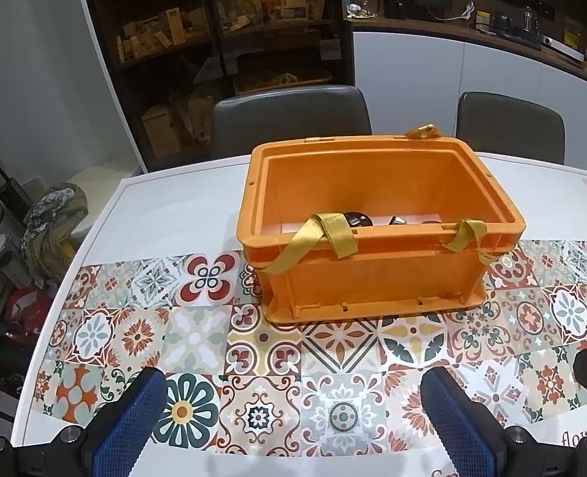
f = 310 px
Tell me the distance from the viewpoint to the counter located at (177, 202). Approx. 23.4 in
Tell me the distance from the viewpoint to the spot at (185, 308). Approx. 15.9 in
Tell me the distance from the viewpoint to the spot at (479, 399). Approx. 10.5 in
Tell me the distance from the viewpoint to the spot at (148, 359). Approx. 13.8 in
Tell me the distance from the viewpoint to the spot at (139, 300). Approx. 16.7 in
